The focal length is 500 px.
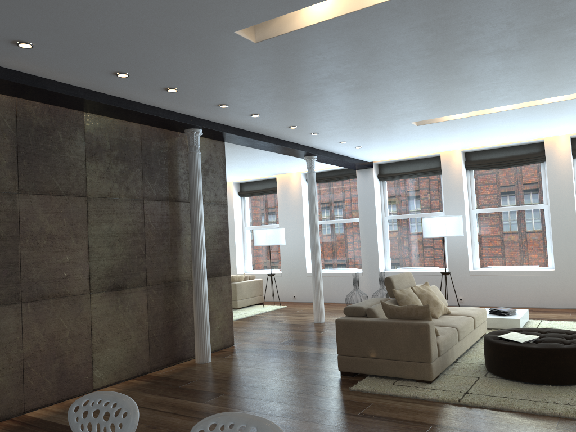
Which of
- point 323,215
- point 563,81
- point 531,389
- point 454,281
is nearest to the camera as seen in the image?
point 531,389

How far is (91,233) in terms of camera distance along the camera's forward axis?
523 cm

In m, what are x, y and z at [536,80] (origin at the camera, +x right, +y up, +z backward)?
(2.64, 1.44, -5.31)

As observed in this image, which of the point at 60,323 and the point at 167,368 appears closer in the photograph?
the point at 60,323

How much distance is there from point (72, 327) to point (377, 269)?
22.6ft

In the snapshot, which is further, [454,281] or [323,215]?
[323,215]

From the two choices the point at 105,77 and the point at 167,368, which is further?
the point at 167,368

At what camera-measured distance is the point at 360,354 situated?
5077 mm

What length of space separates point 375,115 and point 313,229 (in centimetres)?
279

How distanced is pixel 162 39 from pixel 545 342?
4.29 m

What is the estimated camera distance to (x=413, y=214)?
10526mm

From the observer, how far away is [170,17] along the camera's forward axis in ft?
11.2

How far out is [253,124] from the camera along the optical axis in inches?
260

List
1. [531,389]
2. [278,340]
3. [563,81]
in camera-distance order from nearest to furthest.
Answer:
[531,389], [563,81], [278,340]

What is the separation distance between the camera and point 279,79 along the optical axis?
4.83 meters

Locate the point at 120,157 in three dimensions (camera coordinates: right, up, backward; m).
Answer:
(-1.89, 0.66, -5.60)

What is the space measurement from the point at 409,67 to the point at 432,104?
59.3 inches

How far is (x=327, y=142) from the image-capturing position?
8.11m

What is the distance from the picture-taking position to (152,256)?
5.90 metres

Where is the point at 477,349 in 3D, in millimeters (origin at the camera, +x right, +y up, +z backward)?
(2262, -1597, -5962)

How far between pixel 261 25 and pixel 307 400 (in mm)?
3213

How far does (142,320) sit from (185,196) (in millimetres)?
1652

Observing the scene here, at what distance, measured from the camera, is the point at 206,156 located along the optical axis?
22.4 ft
